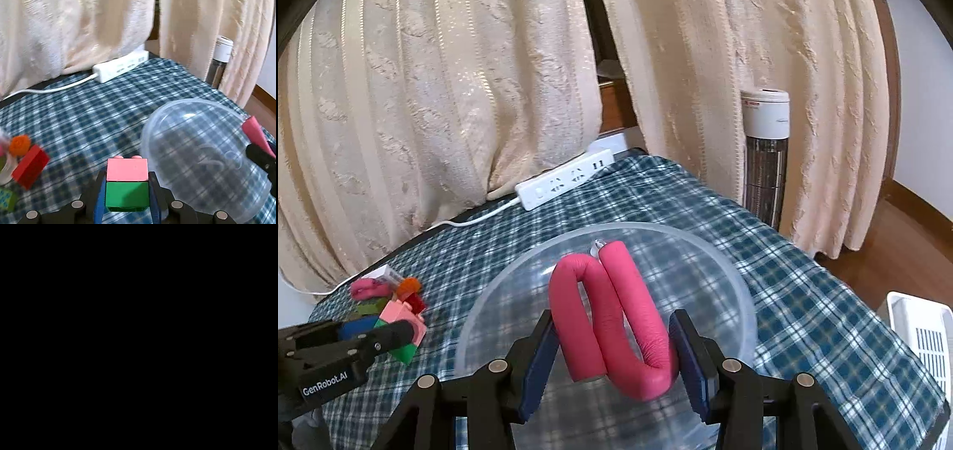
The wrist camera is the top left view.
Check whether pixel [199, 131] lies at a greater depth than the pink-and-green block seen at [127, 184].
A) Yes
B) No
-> A)
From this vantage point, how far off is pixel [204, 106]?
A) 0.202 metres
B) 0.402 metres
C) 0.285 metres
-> C)
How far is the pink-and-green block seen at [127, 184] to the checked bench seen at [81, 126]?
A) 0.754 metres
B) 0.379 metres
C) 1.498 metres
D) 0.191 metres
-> D)
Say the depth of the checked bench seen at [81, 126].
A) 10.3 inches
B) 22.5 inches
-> A)
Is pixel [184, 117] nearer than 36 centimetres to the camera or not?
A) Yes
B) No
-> A)
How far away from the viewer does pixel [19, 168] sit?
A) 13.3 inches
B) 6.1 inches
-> B)
